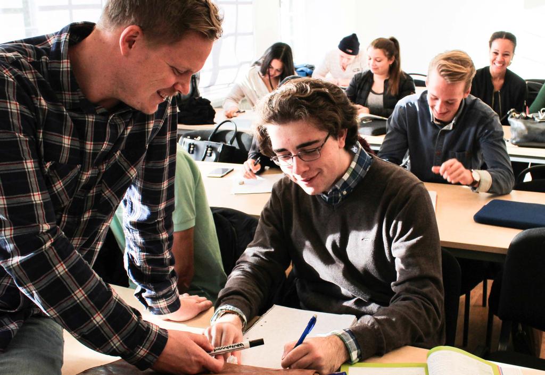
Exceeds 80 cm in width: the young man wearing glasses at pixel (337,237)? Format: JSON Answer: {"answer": false}
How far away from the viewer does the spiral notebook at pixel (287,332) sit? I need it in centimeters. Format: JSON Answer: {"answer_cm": 170.9}
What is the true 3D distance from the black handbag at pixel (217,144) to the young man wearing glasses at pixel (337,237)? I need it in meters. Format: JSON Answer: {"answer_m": 1.486}
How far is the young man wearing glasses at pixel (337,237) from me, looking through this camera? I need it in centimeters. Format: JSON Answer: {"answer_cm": 186.1}
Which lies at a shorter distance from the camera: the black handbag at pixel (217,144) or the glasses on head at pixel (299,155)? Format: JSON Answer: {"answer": "glasses on head"}
